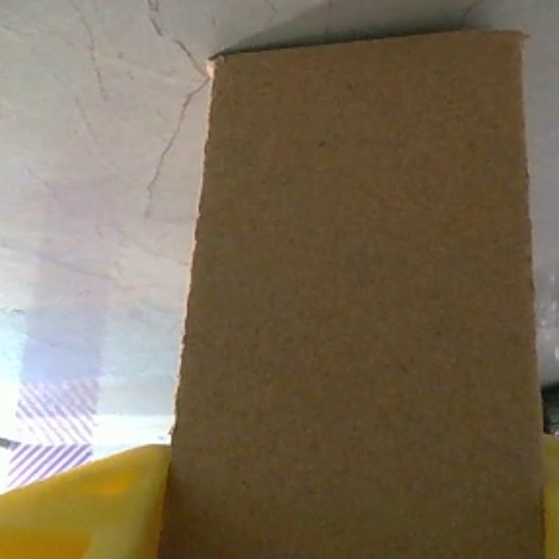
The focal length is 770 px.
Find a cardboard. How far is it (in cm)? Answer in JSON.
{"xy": [353, 497], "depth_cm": 7.5}
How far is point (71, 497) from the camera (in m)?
0.073
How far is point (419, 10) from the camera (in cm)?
9.5
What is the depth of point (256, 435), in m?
0.079
